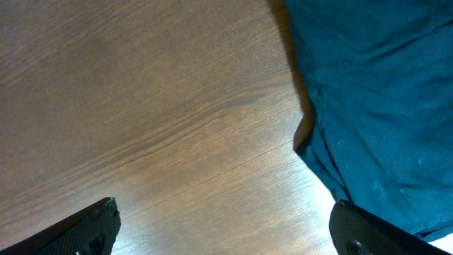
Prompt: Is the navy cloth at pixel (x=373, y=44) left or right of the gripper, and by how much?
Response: right 17 cm

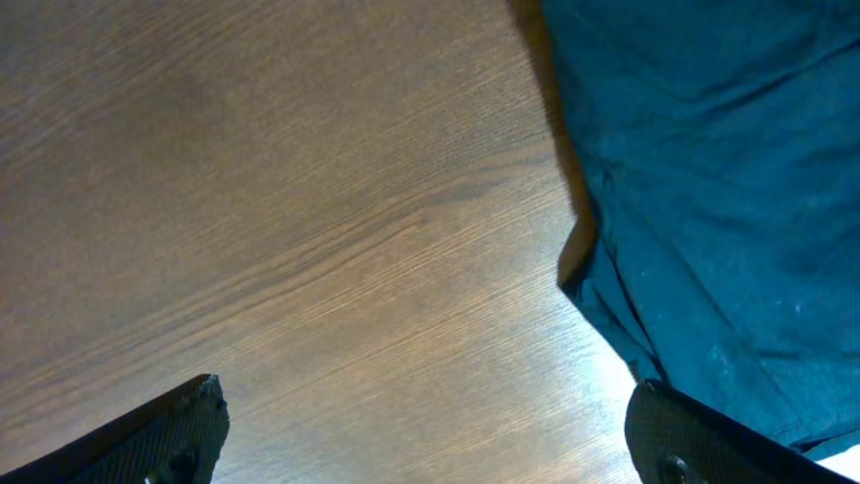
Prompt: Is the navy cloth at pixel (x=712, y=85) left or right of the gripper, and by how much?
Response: right 17 cm

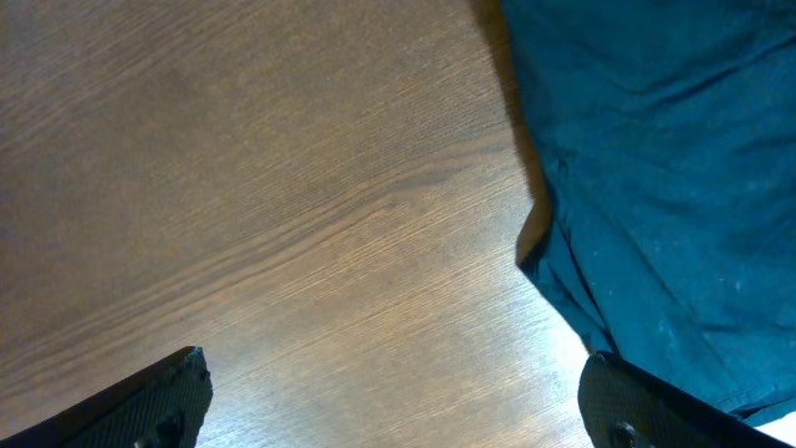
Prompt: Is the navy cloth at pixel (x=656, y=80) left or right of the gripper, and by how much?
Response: right 17 cm

